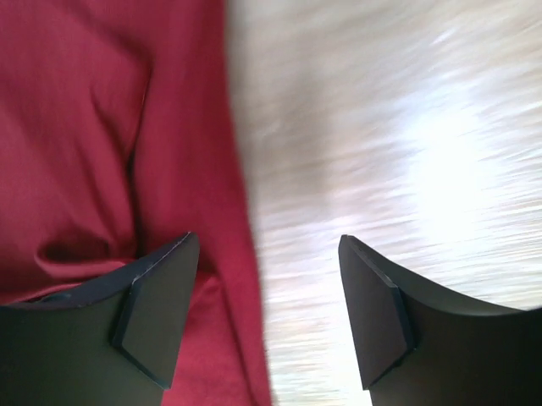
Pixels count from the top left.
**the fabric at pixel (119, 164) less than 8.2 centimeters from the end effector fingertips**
no

